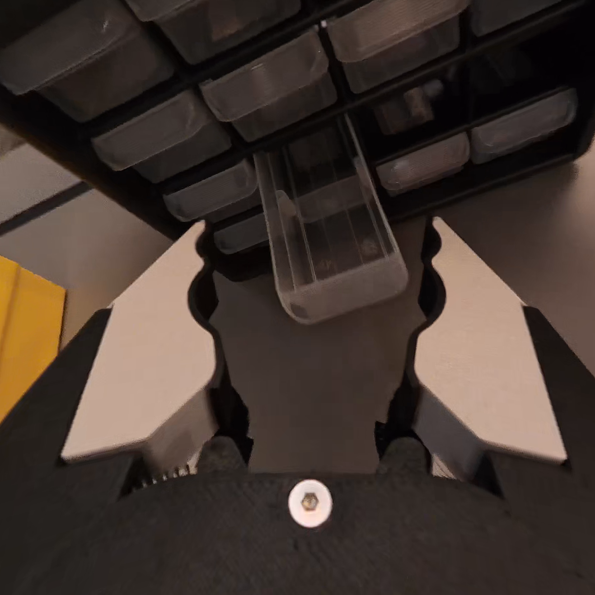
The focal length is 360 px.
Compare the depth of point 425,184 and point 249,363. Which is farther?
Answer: Checking point 425,184 against point 249,363, the farther from the camera turns out to be point 249,363.
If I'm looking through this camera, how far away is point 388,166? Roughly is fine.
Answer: Point 388,166 lies at roughly 0.21 m from the camera.
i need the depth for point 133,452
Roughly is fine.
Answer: From the lens, point 133,452 is about 0.07 m away.
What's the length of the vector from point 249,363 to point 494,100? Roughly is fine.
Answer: The distance of point 249,363 from point 494,100 is about 0.23 m.
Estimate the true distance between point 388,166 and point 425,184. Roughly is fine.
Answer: The actual distance between point 388,166 and point 425,184 is close to 0.04 m.
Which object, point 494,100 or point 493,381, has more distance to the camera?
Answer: In terms of distance to the camera, between point 494,100 and point 493,381 the larger belongs to point 494,100.
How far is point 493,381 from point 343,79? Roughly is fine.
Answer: Going straight from point 493,381 to point 343,79 covers 0.15 m.
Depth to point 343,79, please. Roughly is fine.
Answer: The camera depth at point 343,79 is 0.16 m.
